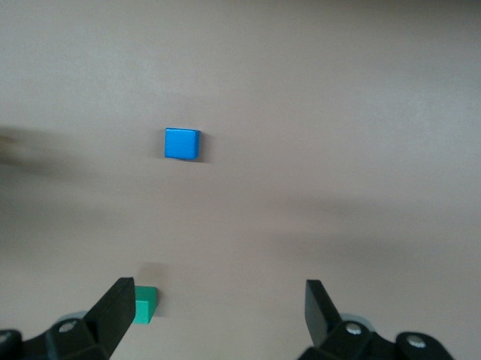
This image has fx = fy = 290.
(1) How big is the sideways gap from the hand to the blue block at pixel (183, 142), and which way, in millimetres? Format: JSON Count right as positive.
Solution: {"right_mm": -84}
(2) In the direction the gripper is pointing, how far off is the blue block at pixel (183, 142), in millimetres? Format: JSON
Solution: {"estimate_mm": 331}
